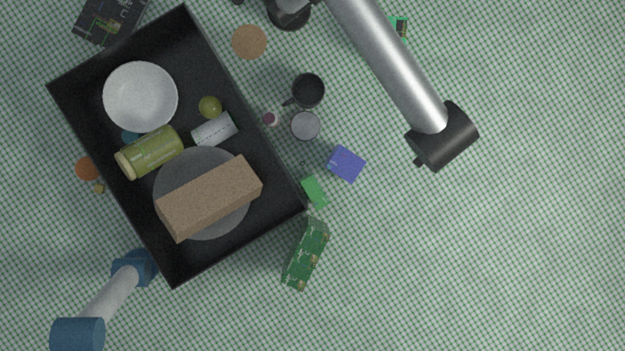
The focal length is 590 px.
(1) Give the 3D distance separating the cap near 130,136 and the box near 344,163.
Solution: approx. 2.0 ft
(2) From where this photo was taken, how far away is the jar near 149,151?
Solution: approx. 4.8 ft
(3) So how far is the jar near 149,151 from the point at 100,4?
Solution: approx. 1.5 ft
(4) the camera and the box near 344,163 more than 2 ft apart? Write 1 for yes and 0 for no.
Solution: 1
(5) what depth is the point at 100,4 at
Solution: approx. 5.3 ft
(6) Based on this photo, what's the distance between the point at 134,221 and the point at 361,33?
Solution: approx. 2.8 ft
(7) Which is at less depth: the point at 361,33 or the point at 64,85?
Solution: the point at 361,33
